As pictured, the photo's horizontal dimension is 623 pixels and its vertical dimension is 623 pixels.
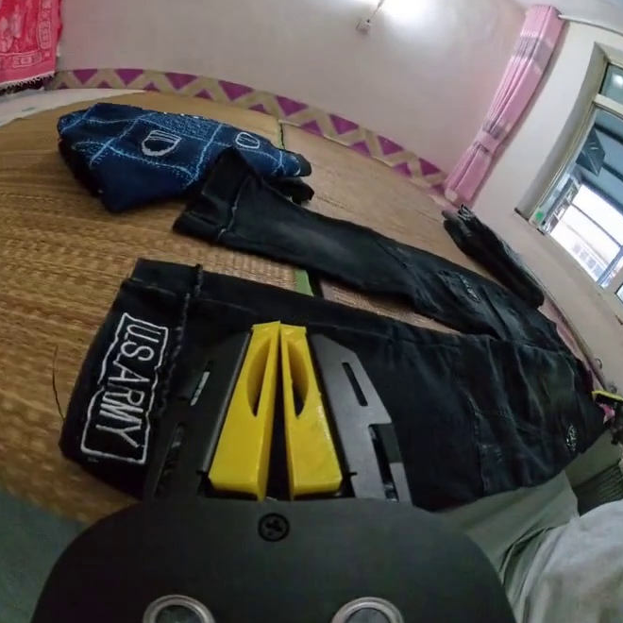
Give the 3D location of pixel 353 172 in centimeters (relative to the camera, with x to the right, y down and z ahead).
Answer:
(18.0, -56.7, 100.5)

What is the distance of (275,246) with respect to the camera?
30.4 centimetres

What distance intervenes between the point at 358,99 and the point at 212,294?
7.327 ft

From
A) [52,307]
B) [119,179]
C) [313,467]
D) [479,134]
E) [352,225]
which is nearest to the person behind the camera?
[313,467]

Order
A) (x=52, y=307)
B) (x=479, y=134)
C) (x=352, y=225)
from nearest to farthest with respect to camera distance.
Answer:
(x=52, y=307) → (x=352, y=225) → (x=479, y=134)

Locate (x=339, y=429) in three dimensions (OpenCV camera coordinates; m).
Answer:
(0.009, 0.034, 0.073)

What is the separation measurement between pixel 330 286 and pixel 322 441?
0.246 metres

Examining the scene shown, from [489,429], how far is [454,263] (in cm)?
47.6

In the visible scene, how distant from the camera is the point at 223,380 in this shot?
0.086m

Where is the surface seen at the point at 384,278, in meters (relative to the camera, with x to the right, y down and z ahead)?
(0.103, -0.045, 0.366)

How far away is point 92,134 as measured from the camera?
0.784 ft

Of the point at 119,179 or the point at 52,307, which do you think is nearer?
the point at 52,307

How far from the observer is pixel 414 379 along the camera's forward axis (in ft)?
0.821

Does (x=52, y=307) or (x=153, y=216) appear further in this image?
(x=153, y=216)

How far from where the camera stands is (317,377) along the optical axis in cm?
9.4

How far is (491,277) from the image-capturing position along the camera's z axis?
2.403 feet

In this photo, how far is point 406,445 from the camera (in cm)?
19.5

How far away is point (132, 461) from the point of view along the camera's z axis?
0.093 m

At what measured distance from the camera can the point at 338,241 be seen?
399mm

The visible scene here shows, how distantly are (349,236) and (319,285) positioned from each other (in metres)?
0.178

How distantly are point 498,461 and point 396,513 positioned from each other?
0.287m

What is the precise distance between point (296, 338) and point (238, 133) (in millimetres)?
479

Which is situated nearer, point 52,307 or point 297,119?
point 52,307
